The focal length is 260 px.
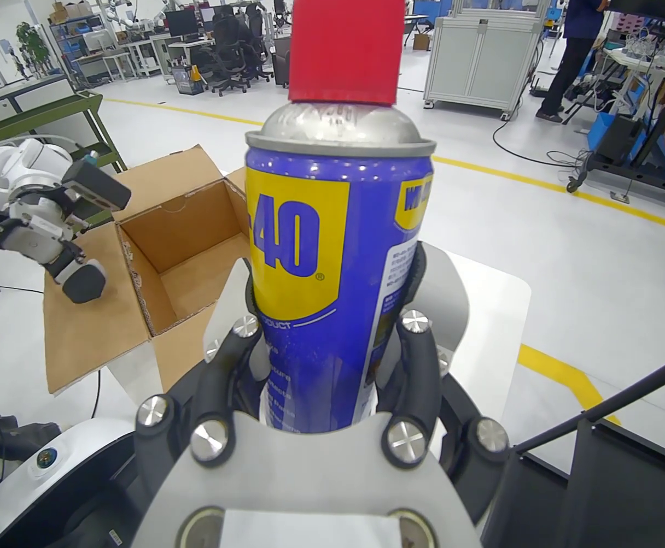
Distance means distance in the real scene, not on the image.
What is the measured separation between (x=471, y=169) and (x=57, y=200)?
8.179 ft

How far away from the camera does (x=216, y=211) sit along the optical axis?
0.590 metres

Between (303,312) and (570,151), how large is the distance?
3417 mm

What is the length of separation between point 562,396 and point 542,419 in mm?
144

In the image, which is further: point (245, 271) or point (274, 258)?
point (245, 271)

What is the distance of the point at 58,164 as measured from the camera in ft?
1.120

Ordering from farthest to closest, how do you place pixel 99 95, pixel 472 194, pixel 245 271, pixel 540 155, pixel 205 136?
pixel 205 136, pixel 540 155, pixel 472 194, pixel 99 95, pixel 245 271

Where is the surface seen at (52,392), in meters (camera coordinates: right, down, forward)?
(-0.312, 0.133, 0.257)

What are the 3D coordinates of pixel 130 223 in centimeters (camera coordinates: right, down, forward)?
(-38.4, -9.4, 45.9)

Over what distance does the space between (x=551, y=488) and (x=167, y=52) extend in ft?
21.128

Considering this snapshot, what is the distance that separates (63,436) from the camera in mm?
577

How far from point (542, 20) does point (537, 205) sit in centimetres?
164.1

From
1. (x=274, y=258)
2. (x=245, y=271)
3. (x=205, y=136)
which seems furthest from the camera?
(x=205, y=136)

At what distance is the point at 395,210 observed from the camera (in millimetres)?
76

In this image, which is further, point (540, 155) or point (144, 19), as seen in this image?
point (144, 19)

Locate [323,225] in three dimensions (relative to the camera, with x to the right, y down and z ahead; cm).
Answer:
(-0.3, -1.4, 7.4)

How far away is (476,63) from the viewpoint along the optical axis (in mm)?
2408

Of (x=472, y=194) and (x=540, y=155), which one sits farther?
(x=540, y=155)

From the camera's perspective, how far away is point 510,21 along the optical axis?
2008 mm

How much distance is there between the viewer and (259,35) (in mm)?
4017

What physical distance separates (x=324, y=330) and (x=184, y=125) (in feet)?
12.666

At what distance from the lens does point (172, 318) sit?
47.1 cm

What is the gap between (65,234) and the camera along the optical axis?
0.298 m
